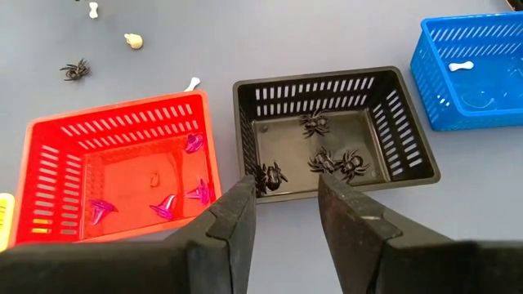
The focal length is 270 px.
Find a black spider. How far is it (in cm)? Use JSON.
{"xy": [75, 69], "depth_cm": 31.1}
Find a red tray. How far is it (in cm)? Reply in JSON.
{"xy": [49, 163], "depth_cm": 22.9}
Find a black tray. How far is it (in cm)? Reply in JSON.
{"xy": [413, 122], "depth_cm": 22.6}
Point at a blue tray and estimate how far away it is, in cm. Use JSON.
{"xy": [483, 49], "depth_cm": 29.7}
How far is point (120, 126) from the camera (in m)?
0.247
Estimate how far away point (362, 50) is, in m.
0.320
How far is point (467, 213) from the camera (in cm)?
24.6
